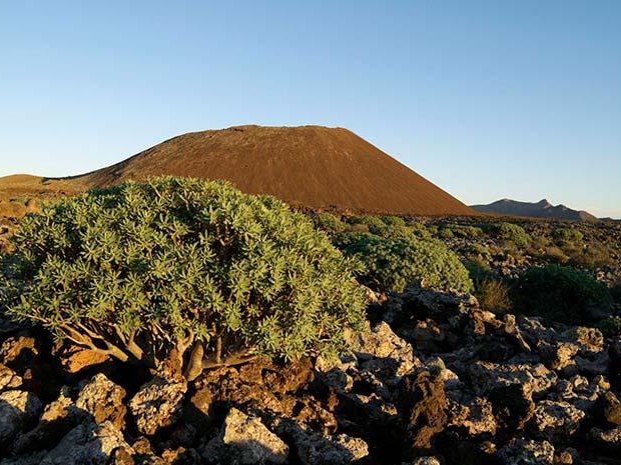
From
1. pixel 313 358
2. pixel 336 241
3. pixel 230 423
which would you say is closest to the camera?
pixel 230 423

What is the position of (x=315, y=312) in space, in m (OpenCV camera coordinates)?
(0.04, 0.76, 5.00)

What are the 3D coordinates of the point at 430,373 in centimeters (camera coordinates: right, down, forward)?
(115, 136, 509)

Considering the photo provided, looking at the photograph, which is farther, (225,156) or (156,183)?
(225,156)

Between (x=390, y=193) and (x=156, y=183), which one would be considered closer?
(x=156, y=183)

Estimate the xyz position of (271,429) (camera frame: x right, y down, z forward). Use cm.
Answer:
(-32, 165, 436)

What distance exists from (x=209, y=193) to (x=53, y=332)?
1.94 m

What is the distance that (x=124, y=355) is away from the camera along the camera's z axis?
5125 mm

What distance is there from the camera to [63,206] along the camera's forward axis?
17.3ft

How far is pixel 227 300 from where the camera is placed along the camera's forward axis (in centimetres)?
457

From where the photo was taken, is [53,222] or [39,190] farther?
[39,190]

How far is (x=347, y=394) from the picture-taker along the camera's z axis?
544 cm

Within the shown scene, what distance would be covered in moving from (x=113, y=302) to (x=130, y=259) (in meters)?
0.44

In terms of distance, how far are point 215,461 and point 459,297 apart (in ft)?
17.9

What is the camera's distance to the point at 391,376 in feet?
19.9

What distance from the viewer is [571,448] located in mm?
4789

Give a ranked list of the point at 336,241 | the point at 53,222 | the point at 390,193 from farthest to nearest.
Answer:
the point at 390,193 > the point at 336,241 > the point at 53,222

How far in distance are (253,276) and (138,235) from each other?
1053 mm

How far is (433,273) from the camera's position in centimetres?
1021

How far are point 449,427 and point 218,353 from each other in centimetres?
222

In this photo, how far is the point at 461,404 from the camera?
5095 millimetres

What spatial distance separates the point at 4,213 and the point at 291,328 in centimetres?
1104

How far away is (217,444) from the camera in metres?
4.10
